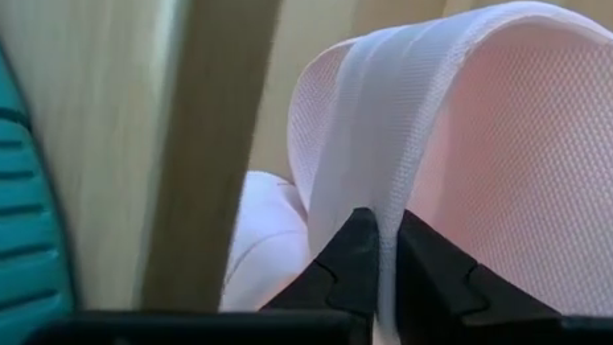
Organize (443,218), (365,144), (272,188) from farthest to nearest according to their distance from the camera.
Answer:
1. (272,188)
2. (443,218)
3. (365,144)

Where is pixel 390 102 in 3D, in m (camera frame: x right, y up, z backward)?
(0.023, 0.019, -0.114)

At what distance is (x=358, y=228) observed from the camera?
9.2 cm

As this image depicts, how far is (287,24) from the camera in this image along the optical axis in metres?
0.23

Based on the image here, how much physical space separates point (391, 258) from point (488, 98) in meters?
0.08

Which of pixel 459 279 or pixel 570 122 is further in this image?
pixel 570 122

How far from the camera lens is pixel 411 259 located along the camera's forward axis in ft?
0.26

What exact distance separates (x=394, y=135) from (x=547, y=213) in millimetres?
70

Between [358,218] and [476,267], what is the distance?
3.1 centimetres

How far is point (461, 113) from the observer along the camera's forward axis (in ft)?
0.48

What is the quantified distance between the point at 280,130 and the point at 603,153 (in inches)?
6.18

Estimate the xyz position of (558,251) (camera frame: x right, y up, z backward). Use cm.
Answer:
(8.4, -2.7, -13.7)

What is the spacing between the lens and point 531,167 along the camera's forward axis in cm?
13.9

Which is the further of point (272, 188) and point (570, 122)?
point (272, 188)

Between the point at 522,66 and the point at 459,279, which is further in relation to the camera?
the point at 522,66

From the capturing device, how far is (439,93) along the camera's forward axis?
0.10 m

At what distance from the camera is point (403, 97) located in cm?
10.7

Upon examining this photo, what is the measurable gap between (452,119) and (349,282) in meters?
0.10

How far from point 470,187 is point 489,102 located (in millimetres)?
31

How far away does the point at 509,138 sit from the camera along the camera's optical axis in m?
0.14

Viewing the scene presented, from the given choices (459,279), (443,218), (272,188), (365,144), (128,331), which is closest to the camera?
(128,331)

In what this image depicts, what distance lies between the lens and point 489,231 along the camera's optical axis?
0.15 m

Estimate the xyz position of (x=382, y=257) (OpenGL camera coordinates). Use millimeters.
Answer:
(17, -19, -95)
